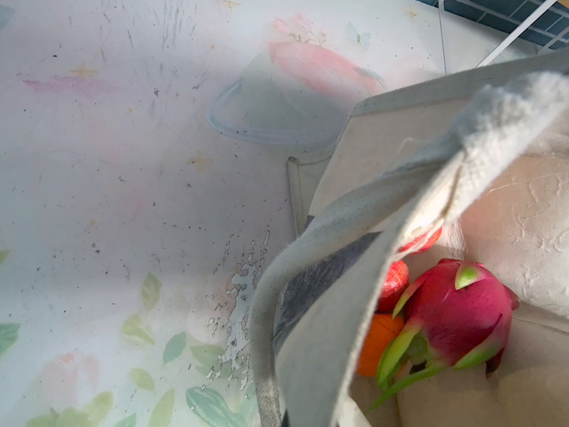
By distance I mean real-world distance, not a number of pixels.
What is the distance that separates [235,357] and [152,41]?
1.116 ft

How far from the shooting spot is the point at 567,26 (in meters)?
0.591

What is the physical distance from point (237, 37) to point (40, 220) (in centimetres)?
29.2

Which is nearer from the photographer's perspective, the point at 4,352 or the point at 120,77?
the point at 4,352

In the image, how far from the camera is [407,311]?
21.5 centimetres

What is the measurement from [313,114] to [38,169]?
0.295m

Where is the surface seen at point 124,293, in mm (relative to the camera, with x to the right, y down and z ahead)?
(-145, 70, 250)

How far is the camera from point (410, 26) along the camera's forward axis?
19.23 inches

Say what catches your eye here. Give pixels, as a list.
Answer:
- orange (380, 341)

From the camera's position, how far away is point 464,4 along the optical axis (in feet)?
1.798

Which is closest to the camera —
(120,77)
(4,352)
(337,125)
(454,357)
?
(454,357)

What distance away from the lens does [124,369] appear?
0.761ft

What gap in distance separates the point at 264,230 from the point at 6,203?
0.733 ft

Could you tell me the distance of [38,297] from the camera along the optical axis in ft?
0.770

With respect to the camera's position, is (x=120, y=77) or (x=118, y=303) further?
(x=120, y=77)

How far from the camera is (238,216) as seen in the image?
29.8 centimetres

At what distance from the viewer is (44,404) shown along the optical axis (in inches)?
8.40

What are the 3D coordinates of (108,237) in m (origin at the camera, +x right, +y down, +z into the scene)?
(-0.163, 0.023, 0.261)
